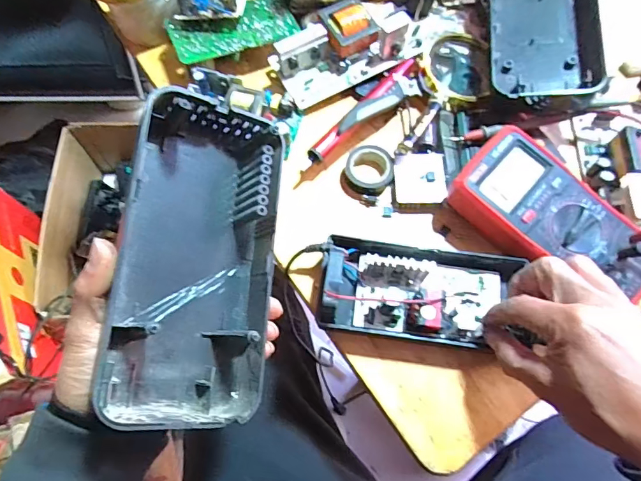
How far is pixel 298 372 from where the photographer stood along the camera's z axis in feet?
1.70

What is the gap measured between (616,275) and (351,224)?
235mm

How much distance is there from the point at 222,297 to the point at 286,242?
12.1 cm

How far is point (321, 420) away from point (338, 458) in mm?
44

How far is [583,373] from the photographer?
278 mm

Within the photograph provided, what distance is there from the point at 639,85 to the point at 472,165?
10.10 inches

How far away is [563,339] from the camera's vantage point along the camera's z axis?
288 millimetres

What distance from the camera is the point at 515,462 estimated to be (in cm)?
59.5

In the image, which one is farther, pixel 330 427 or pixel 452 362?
pixel 330 427

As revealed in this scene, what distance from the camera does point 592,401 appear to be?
27.4cm

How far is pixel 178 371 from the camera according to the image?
0.986 ft

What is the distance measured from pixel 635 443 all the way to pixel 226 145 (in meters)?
0.33

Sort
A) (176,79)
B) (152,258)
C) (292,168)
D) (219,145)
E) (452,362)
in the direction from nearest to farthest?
(152,258) → (219,145) → (452,362) → (292,168) → (176,79)

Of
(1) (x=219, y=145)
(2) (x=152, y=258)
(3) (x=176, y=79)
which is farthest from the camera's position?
(3) (x=176, y=79)

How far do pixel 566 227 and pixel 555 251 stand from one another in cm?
2.5

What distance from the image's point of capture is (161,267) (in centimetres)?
30.7

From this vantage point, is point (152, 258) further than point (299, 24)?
No

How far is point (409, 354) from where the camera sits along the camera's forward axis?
39.4 cm

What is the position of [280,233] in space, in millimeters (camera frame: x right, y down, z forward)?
(-39, -7, 436)

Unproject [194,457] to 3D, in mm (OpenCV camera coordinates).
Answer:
(-134, 230, 473)

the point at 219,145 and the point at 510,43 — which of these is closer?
the point at 219,145

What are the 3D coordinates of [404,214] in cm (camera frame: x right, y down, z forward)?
(8.3, -2.6, 44.3)

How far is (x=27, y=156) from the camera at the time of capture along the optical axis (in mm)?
1044
